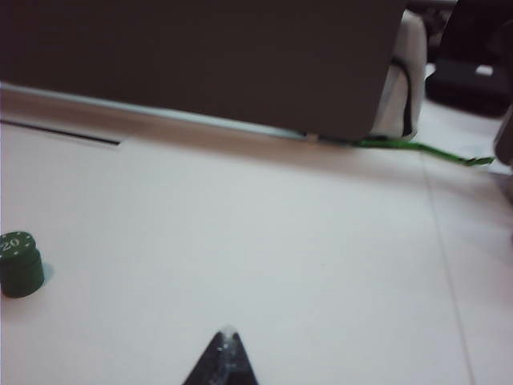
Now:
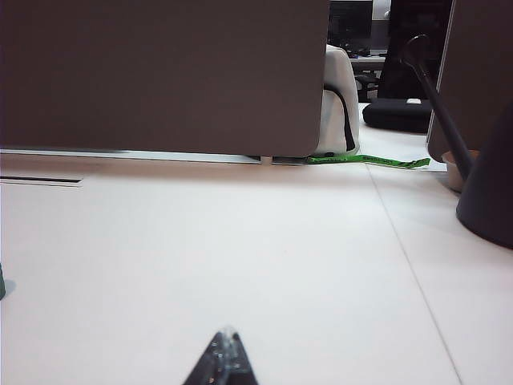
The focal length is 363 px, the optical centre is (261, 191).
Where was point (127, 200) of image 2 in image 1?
[165, 174]
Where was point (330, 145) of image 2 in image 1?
[385, 128]
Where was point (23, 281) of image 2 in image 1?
[62, 264]
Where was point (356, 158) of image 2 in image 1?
[410, 146]
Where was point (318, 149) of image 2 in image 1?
[371, 132]
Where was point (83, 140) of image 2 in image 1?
[125, 95]
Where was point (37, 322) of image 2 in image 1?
[73, 318]
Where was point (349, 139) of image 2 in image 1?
[407, 122]
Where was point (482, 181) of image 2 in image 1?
out of view
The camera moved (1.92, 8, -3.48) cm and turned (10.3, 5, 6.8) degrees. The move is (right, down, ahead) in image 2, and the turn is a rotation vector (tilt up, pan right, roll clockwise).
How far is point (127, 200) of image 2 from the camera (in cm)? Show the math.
Same point in image 1: (165, 174)
Lens distortion: small
Without the rotation = (165, 174) rotated by (-10.3, -5, -6.8) degrees = (132, 254)
Shift in y = 254 - 200 = 54 px
Pixels from centre = 254 - 191 = 63 px
Depth = (focal length * move down - pixels from centre * move ahead) / shift = (363 * 8 - 63 * (-3.48)) / 54 = (2904 - (-219.24)) / 54 = 3123.24 / 54 = 57.8 cm
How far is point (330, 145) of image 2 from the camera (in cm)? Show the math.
Same point in image 1: (385, 128)
Lens distortion: small
Without the rotation = (385, 128) rotated by (-10.3, -5, -6.8) degrees = (345, 183)
Shift in y = 183 - 145 = 38 px
Pixels from centre = 183 - 191 = -8 px
Depth = (focal length * move down - pixels from centre * move ahead) / shift = (363 * 8 - (-8) * (-3.48)) / 38 = (2904 - 27.84) / 38 = 2876.16 / 38 = 75.7 cm
